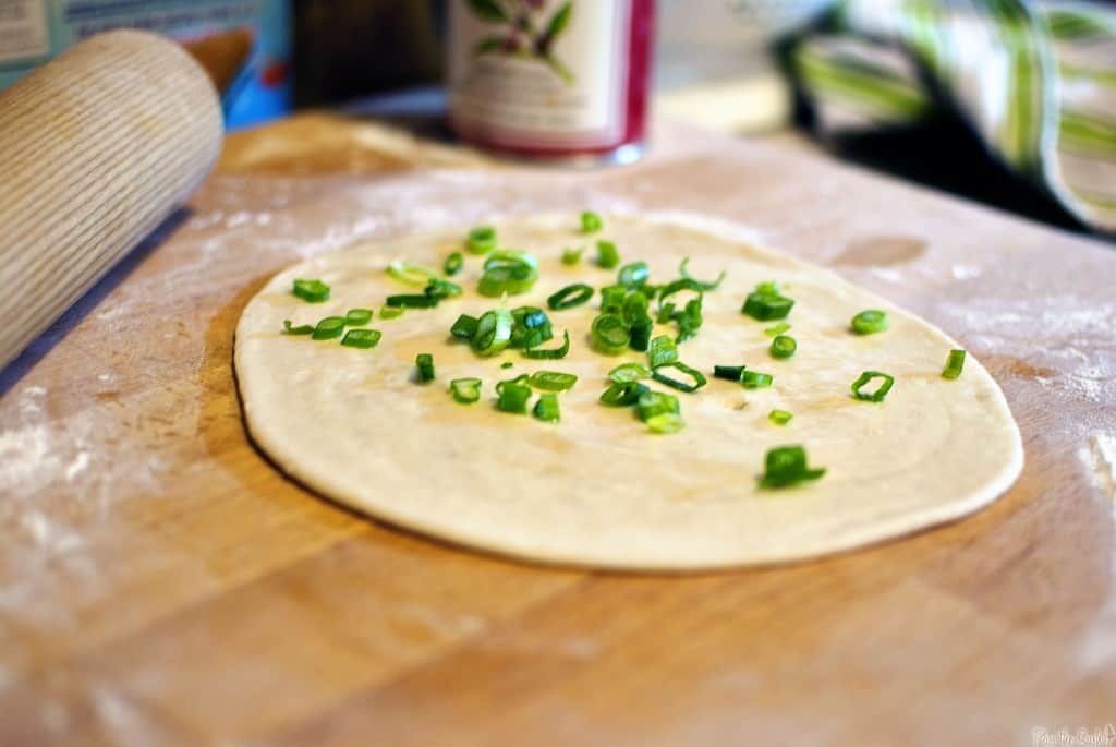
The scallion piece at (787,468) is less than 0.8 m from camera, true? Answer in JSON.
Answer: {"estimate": true}
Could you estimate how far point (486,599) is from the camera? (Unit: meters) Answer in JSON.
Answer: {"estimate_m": 0.405}
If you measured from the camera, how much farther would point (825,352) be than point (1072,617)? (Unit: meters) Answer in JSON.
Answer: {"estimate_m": 0.098}
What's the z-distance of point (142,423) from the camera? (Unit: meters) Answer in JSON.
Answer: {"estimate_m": 0.460}
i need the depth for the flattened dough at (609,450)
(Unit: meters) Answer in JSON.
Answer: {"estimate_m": 0.450}
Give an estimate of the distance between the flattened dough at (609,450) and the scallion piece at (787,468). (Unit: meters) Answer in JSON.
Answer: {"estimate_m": 0.046}
